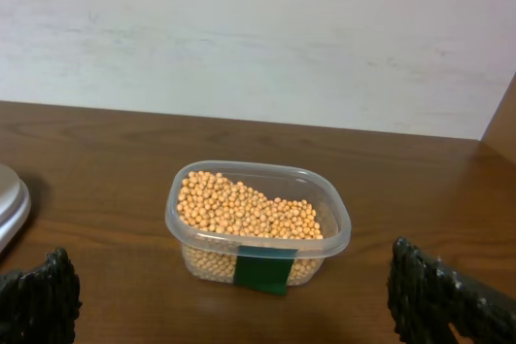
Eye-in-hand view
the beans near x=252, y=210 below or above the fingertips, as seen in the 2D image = above
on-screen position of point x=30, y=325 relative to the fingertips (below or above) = below
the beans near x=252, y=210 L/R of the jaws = right
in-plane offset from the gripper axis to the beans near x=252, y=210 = right by 2.3 cm / down by 8.4 cm
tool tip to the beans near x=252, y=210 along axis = 17.4 cm
